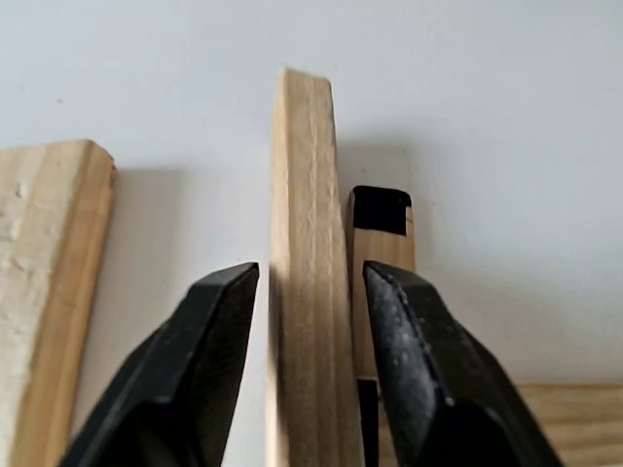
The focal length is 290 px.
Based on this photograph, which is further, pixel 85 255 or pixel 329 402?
pixel 85 255

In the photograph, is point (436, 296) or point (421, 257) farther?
point (421, 257)

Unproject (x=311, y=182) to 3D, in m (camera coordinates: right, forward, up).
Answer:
(0.000, 0.102, 0.024)

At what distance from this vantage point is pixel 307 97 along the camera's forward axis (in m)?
0.114

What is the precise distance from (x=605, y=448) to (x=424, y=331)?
0.335 feet

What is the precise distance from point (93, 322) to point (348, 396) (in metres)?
0.089

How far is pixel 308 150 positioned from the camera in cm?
10.6

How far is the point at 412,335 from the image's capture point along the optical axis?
0.205ft

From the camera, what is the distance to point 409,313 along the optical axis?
0.220ft

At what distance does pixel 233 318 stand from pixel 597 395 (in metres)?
0.134

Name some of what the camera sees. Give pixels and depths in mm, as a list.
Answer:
- outer plank [304,175]: 102 mm
- black-tipped bar [380,228]: 119 mm

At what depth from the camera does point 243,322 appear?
87mm

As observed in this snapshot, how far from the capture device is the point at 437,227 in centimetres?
13.0

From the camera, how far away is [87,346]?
99mm

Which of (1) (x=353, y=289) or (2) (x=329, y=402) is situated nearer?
(2) (x=329, y=402)

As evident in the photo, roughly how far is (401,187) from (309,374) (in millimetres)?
95

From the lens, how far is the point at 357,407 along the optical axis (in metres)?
0.077

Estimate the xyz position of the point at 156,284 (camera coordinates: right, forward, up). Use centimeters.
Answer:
(-5.7, 10.8, -1.2)
